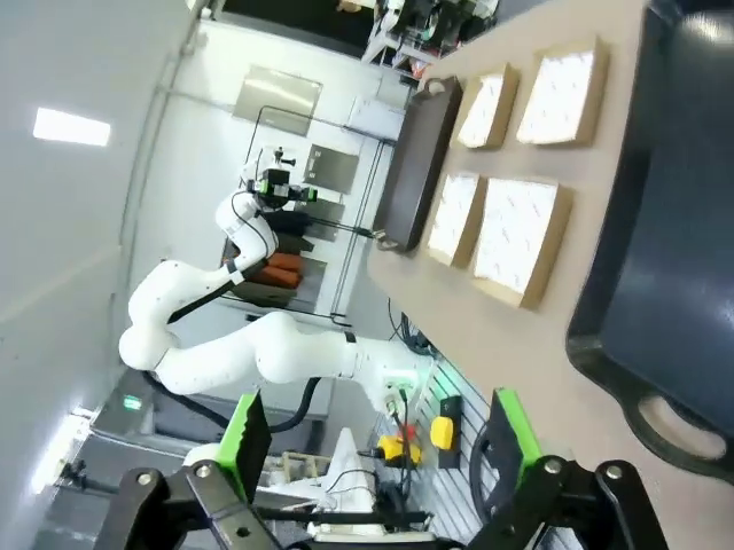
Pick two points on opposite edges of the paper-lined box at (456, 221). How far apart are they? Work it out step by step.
True span ≈ 14.6 cm
Edge pixels: (444, 262), (471, 173)
Apparent span = √((471 − 444)² + (262 − 173)²) = 93 px
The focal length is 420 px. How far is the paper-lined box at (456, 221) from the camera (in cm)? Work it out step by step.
Depth = focal length × true span ÷ apparent span = 420 × 14.6 ÷ 93 = 65.9 cm
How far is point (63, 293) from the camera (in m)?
2.57
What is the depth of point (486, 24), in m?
2.77
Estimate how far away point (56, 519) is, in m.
2.13
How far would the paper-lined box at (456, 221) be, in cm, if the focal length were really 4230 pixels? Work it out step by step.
Depth = focal length × true span ÷ apparent span = 4230 × 14.6 ÷ 93 = 664.1 cm
